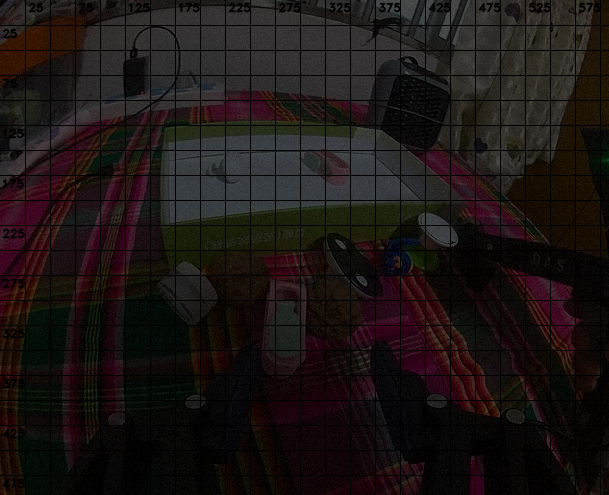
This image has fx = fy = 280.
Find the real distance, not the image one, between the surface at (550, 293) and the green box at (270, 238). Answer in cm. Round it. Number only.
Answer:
31
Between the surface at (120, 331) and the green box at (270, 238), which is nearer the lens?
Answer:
surface at (120, 331)
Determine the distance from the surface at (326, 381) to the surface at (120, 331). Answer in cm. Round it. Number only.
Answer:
11
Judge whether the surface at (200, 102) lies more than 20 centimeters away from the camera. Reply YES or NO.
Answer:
YES.
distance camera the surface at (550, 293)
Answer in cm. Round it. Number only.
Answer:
21
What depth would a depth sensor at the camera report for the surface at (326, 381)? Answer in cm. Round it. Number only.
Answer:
12
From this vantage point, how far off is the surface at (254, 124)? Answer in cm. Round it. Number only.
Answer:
24
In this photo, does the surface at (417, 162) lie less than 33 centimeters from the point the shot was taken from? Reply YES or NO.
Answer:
YES.
